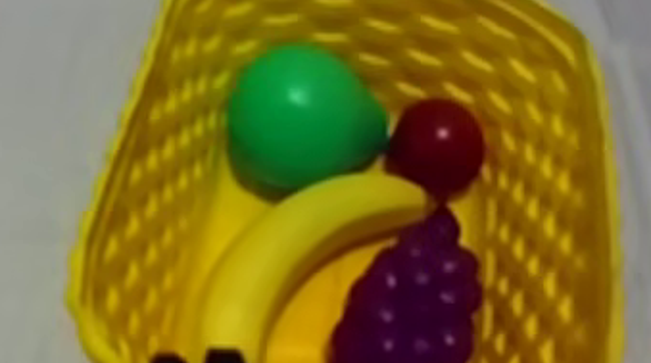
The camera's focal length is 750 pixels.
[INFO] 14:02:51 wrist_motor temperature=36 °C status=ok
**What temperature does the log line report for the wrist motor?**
The log reports a wrist motor temperature of 36 °C.

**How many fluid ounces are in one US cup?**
8 fluid ounces

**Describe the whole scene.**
A yellow basket with a woven-looking pattern sits on a pale surface. Inside it are a green pear-shaped item, a round dark red item, a banana and a bunch of purple grapes, all looking like toy fruit.

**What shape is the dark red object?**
It is round, like a ball.

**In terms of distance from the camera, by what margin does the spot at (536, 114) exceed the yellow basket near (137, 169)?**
Roughly 2.9 inches farther from the camera.

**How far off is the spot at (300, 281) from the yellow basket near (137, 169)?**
roughly 4.1 inches

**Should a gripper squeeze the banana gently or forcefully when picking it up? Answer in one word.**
Gently

